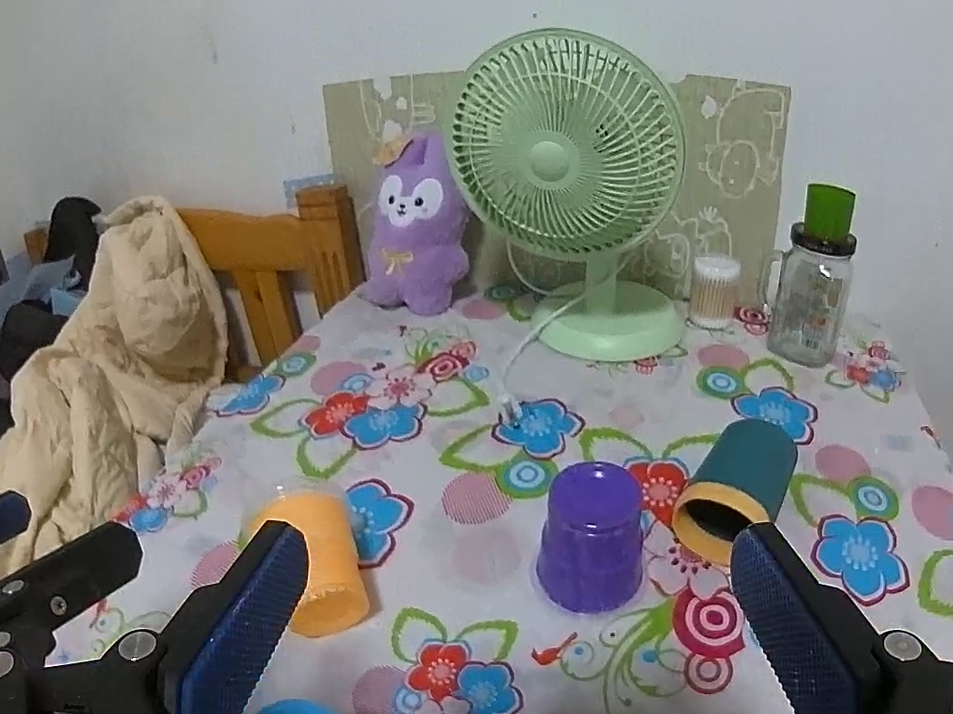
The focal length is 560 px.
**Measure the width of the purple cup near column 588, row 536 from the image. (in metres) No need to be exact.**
Best guess: 0.06 m.

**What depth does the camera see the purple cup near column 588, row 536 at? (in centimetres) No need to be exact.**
I'd say 29 cm.

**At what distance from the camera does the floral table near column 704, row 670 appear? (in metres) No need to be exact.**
It's about 0.28 m away.

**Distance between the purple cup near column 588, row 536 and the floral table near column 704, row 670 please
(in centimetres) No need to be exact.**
Straight line: 11 cm.

